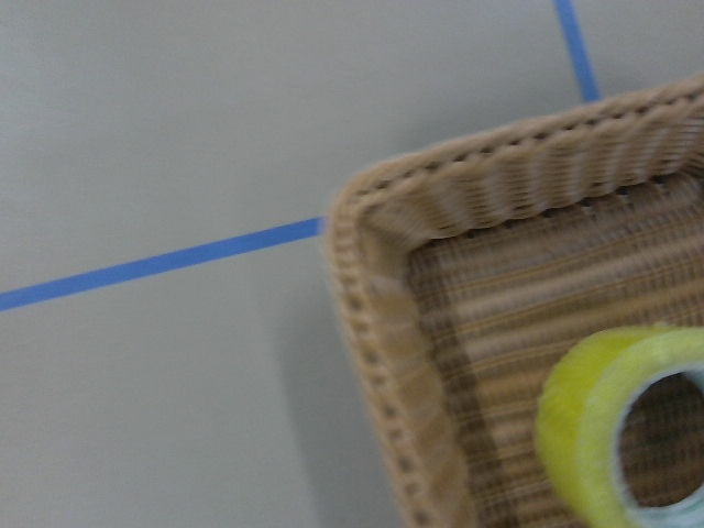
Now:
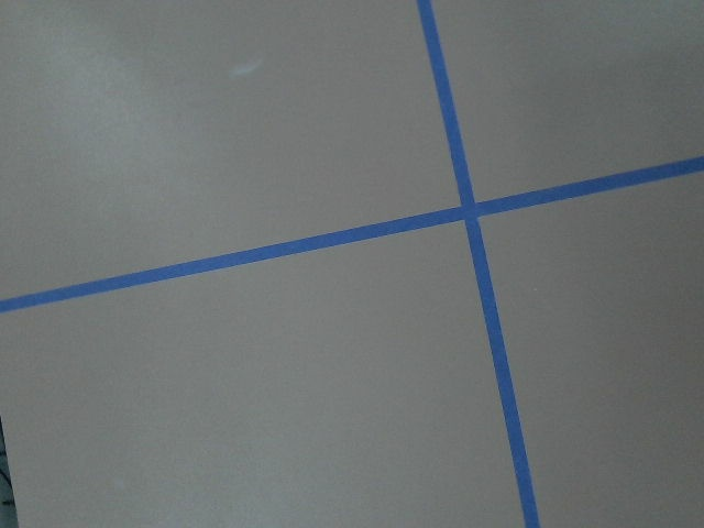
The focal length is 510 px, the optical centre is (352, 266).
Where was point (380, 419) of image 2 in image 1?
out of view
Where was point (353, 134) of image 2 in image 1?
out of view
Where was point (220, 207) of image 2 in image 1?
out of view
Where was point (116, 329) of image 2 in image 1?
out of view
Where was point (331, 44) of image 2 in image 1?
out of view
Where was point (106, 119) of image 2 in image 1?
out of view
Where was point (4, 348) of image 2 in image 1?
out of view
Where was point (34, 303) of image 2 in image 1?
out of view
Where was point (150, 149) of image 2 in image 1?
out of view
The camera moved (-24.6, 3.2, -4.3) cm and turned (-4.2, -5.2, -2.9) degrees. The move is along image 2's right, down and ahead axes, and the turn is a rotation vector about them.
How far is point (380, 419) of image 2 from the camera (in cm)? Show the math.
In image 1: out of view, so can't triangulate
Estimated depth ≈ 38.1 cm
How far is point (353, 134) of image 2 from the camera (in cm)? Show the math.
In image 1: out of view, so can't triangulate
Estimated depth ≈ 38.2 cm
